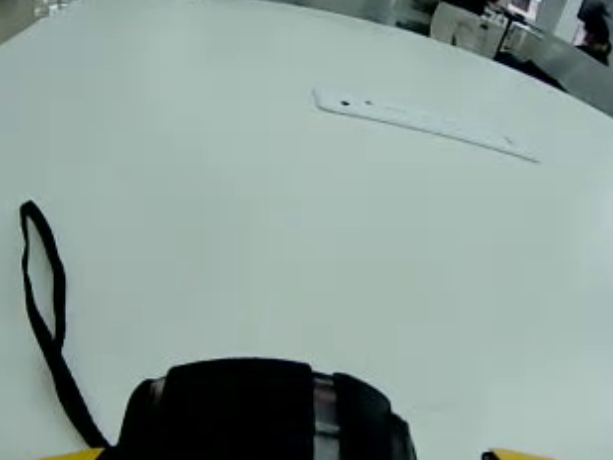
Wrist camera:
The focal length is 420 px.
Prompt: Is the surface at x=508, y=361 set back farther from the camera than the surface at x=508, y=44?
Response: No.

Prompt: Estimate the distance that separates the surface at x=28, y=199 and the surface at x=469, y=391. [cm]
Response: 29.0 cm.

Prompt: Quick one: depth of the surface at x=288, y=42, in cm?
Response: 60.2 cm.

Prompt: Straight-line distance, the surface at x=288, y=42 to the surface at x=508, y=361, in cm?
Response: 55.1 cm.

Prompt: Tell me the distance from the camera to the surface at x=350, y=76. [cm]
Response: 52.9 cm.

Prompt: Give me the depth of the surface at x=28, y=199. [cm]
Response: 23.1 cm.

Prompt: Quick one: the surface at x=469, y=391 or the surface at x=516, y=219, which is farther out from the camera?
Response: The surface at x=516, y=219.

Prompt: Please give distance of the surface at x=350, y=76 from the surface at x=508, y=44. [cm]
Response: 312.4 cm.

